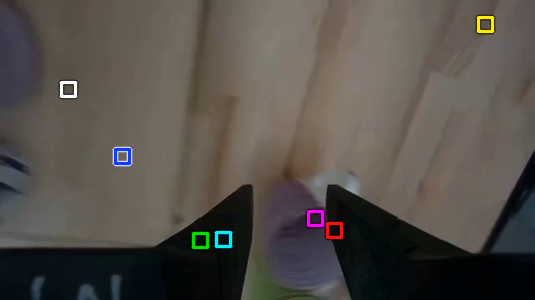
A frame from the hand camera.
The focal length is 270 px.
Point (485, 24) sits 11.7 in from the camera.
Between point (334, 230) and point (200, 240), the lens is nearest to point (200, 240).
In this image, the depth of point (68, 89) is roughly 7.9 in.
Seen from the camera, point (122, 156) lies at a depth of 8.8 in.
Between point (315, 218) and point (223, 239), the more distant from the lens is point (315, 218).
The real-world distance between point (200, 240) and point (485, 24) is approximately 15.1 in.
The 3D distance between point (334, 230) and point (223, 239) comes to 1.8 in.
